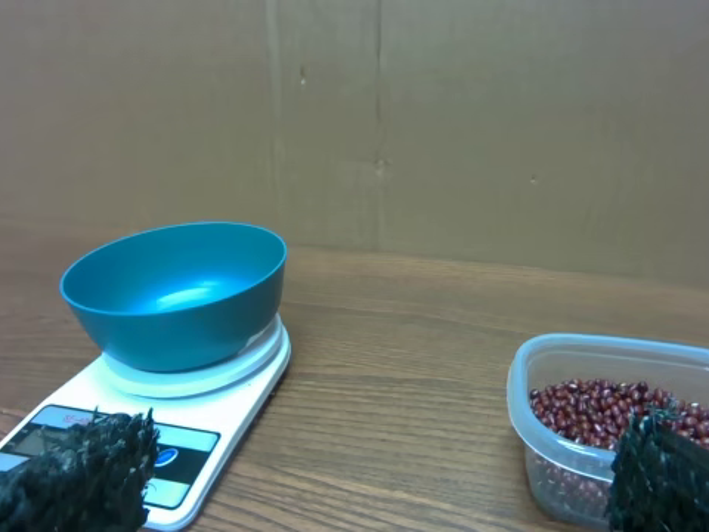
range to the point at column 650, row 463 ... 81 millimetres
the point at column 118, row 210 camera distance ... 763 millimetres
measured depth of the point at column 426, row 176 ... 594 millimetres
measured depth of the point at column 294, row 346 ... 455 millimetres
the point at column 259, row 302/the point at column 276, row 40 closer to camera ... the point at column 259, row 302
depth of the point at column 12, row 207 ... 831 millimetres
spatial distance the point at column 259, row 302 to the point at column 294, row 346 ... 110 millimetres
